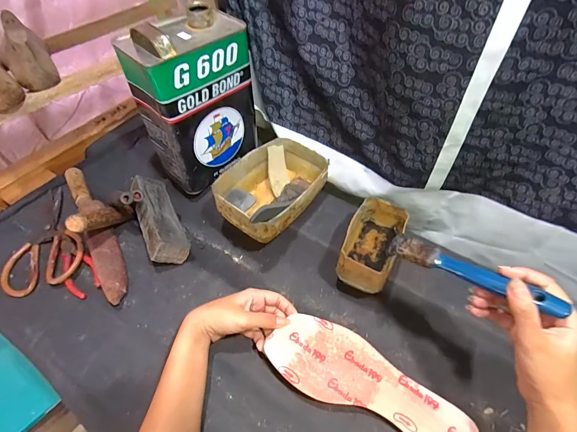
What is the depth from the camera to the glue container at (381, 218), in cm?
47.8
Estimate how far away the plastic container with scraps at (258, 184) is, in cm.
54.5
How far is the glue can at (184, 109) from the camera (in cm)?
53.6
